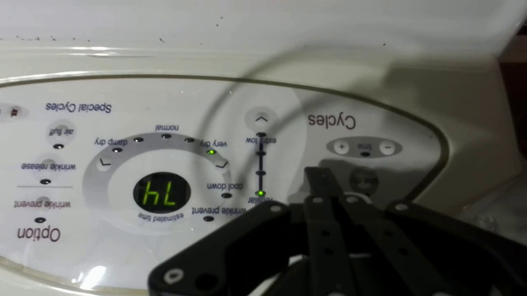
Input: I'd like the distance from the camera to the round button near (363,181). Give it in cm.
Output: approximately 18.8 cm
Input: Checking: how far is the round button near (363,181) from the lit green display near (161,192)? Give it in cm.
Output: approximately 12.4 cm
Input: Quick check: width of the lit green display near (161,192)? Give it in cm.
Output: approximately 3.4 cm
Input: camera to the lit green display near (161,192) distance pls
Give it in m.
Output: approximately 0.183 m
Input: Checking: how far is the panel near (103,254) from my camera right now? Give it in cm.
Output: approximately 17.5 cm
